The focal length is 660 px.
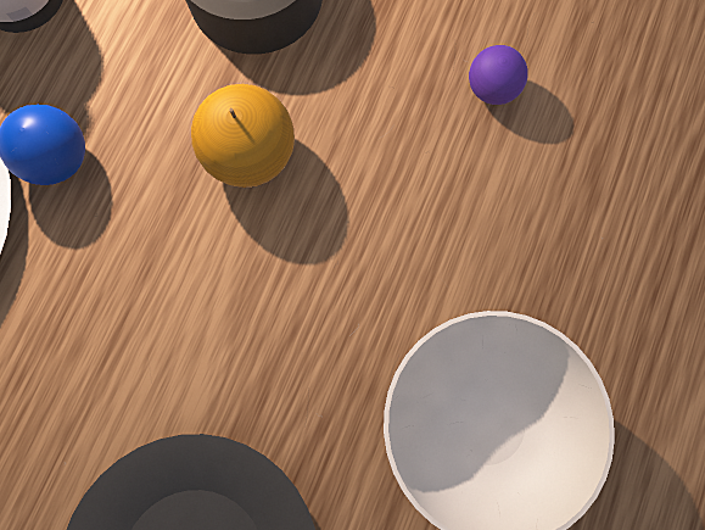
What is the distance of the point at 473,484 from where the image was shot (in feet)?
1.446

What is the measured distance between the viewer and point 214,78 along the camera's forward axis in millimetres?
513

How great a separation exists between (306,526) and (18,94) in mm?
387

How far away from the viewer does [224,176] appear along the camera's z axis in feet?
1.480

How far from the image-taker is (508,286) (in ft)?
1.558

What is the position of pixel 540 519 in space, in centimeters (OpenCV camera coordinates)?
(11.6, 15.7, 40.9)

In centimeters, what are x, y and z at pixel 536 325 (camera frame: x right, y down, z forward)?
(11.7, 3.9, 41.8)

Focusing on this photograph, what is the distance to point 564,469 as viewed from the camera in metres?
0.427

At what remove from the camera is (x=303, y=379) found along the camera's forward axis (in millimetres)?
465

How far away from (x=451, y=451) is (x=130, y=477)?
0.215 meters

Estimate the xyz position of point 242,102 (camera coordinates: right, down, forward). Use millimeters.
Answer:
(-73, -108, 438)

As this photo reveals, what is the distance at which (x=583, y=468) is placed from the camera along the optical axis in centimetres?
41.6

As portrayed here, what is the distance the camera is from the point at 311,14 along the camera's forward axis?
50.6 cm

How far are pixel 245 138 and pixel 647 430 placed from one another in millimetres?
338

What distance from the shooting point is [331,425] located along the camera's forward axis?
0.458 m
